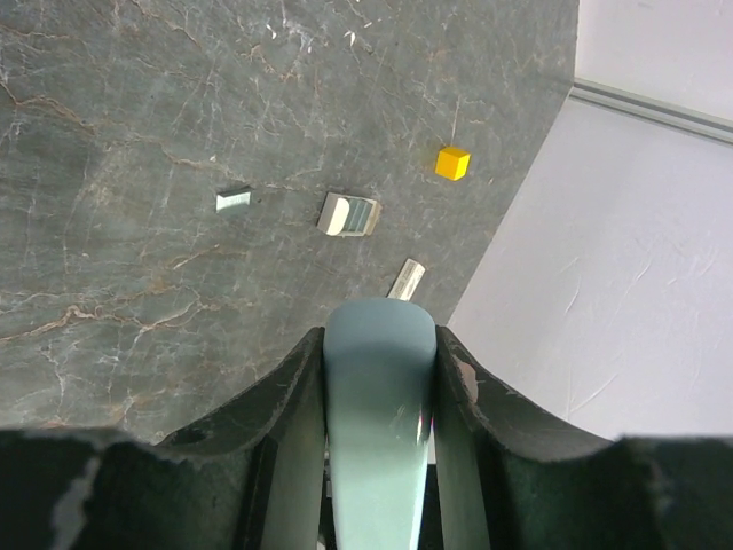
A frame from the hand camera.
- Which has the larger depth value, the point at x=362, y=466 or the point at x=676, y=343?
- The point at x=676, y=343 is further.
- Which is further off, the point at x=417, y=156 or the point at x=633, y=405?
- The point at x=633, y=405 is deeper.
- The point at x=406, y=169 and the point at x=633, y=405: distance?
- I get 56.3 cm.
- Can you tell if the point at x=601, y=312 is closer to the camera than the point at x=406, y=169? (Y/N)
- N
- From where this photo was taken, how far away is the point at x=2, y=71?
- 17.9 cm.
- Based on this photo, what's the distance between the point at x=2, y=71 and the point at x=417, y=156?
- Around 34.8 cm, point to point.
